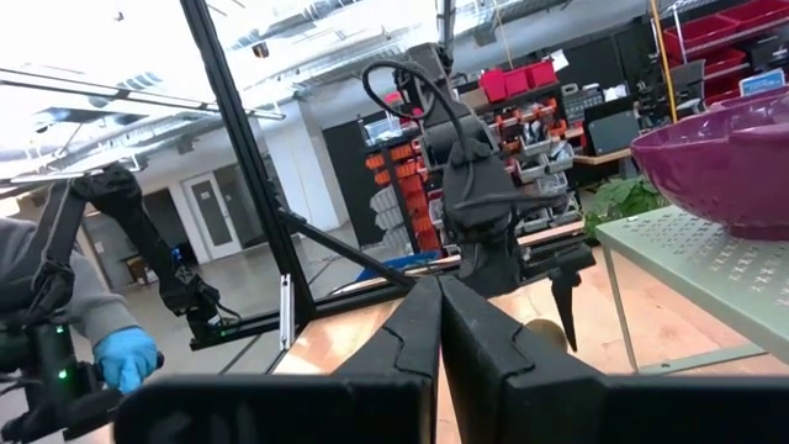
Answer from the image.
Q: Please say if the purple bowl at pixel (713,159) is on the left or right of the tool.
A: Right
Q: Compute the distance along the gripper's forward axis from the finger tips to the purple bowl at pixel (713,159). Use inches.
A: 4.4 inches
